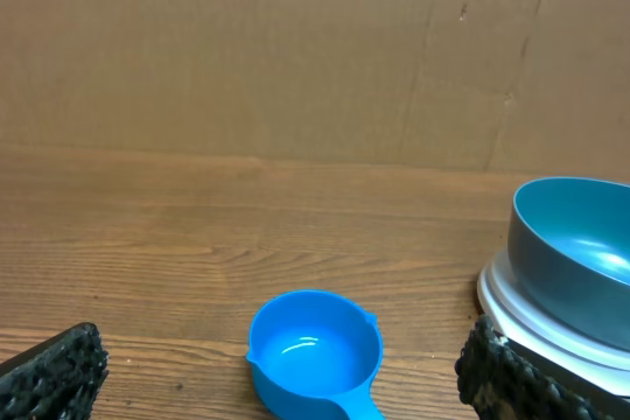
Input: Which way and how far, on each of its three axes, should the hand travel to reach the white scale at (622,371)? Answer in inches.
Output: 9.2 in to the right, 5.7 in down, 4.6 in forward
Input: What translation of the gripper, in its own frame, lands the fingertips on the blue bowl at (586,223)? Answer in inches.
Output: 10.9 in to the right, 3.7 in down, 9.5 in forward
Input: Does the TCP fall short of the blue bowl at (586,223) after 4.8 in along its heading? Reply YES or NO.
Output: YES
